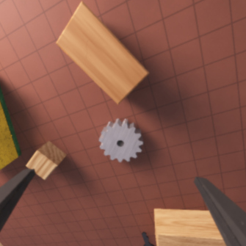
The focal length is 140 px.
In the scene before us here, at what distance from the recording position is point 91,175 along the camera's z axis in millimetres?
199

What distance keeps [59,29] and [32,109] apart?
98mm

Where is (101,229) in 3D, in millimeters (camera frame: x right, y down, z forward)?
(-39, 185, 236)

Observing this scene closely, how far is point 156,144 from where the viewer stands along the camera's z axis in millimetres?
174

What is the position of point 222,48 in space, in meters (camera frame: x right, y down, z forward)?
(0.088, -0.066, 0.137)

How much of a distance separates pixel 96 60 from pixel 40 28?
0.083 m

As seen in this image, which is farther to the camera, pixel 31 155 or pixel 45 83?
pixel 31 155

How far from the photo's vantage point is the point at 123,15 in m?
0.133

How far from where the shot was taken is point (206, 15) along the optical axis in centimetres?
12.9

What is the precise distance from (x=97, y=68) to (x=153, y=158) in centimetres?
12.5

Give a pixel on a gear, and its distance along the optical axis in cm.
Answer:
(121, 134), 15.7 cm

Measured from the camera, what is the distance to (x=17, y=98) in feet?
0.552

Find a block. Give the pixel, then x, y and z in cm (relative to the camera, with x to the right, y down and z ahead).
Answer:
(101, 54), at (-1.8, -5.3, 11.1)

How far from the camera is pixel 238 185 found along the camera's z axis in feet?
0.599

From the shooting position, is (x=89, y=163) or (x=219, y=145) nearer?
(x=219, y=145)

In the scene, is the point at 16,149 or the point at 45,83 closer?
the point at 45,83

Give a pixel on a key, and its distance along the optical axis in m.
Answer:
[148,244], 0.233 m

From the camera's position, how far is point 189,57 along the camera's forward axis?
14.0cm

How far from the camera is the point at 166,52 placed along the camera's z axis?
0.140 m

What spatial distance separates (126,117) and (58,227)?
0.249 m
